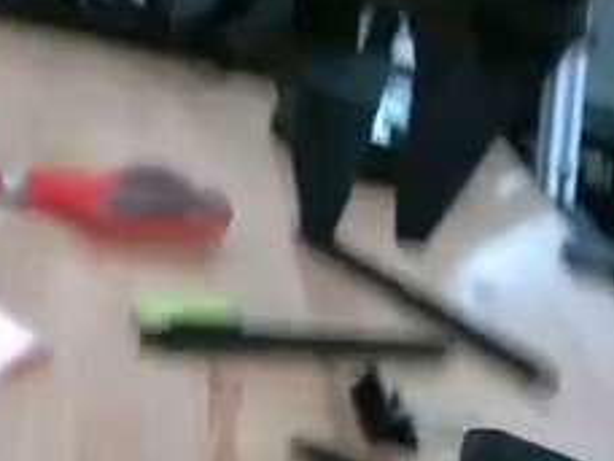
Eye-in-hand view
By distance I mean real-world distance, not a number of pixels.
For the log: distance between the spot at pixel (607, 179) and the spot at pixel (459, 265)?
0.294 metres
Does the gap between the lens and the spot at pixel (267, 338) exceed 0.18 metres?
yes
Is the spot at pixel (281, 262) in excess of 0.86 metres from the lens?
no
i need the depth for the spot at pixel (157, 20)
0.641 metres
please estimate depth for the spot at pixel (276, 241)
0.452 metres
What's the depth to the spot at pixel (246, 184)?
0.501 metres
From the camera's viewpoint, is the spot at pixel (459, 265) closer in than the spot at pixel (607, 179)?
yes
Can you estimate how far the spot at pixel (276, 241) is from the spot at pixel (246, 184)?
0.061 metres
